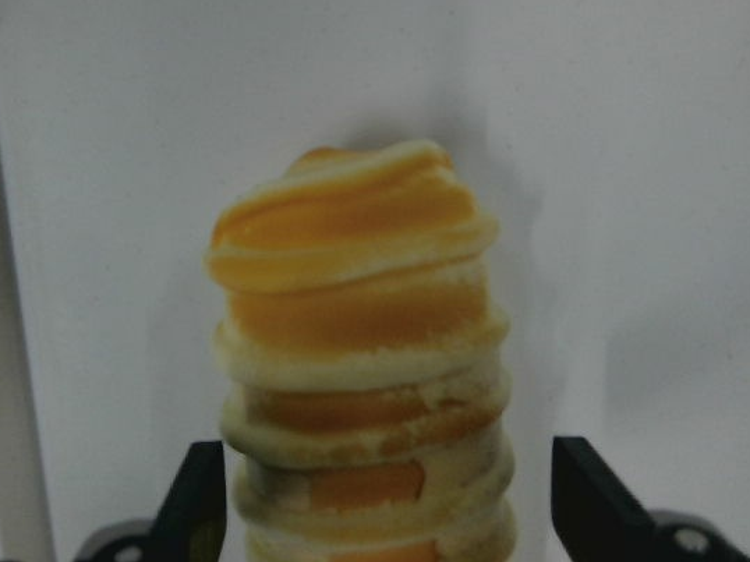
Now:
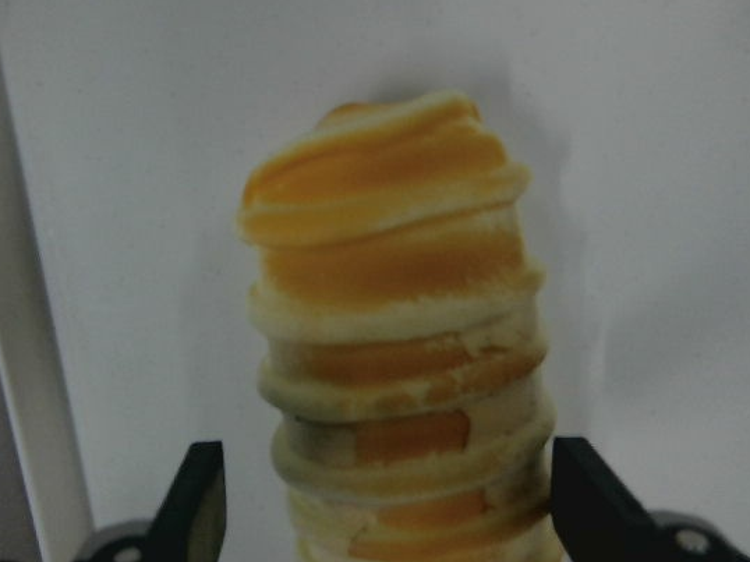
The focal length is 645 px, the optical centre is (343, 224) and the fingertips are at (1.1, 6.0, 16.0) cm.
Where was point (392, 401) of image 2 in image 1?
[348, 451]
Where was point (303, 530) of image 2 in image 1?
out of view
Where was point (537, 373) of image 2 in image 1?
[496, 424]
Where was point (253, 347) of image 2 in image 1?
[220, 378]
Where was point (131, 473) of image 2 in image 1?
[93, 490]
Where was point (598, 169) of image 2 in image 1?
[571, 223]
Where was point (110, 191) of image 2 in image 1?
[89, 212]
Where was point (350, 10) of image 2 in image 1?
[338, 51]
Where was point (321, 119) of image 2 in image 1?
[294, 162]
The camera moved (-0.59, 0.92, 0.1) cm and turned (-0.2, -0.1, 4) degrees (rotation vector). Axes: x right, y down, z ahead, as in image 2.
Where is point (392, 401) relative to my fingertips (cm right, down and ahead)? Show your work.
Same point in image 1: (348, 451)
Lens distortion: small
Corrected for the turn = (348, 451) rotated by (0.2, 0.1, -4) degrees = (365, 448)
Disparity in y = 448 − 401 = 47 px
Pixels from centre = 448 − 224 = 224 px
Depth = (focal length × move down − pixels from centre × move ahead) / disparity = (645 × 0.92 − 224 × 0.1) / 47 = (593.4 − 22.4) / 47 = 571 / 47 = 12.1 cm
Right of the camera = (x − centre x) × depth / focal length = (392 − 343) × 12.1 / 645 = 0.9 cm
Down from the camera = (y − centre y) × depth / focal length = (401 − 224) × 12.1 / 645 = 3.3 cm
From the fingertips = (right, down, depth) − fingertips = (0.9, 3.3, 12.1) − (1.1, 6.0, 16.0) = (-0.2, -2.7, -3.9) cm
If I closed now, would that point be between the fingertips? no
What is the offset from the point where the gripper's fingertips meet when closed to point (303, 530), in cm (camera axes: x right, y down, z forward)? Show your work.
Same point in image 1: out of view, so can't triangulate
Estimated depth ≈ 14.6 cm
Right of the camera = (x − centre x) × depth / focal length = (303 − 343) × 14.6 / 645 = -0.9 cm
Down from the camera = (y − centre y) × depth / focal length = (530 − 224) × 14.6 / 645 = 6.9 cm
From the fingertips = (right, down, depth) − fingertips = (-0.9, 6.9, 14.6) − (1.1, 6.0, 16.0) = (-2.0, 0.9, -1.4) cm
If I closed now, would that point be between the fingertips? maybe
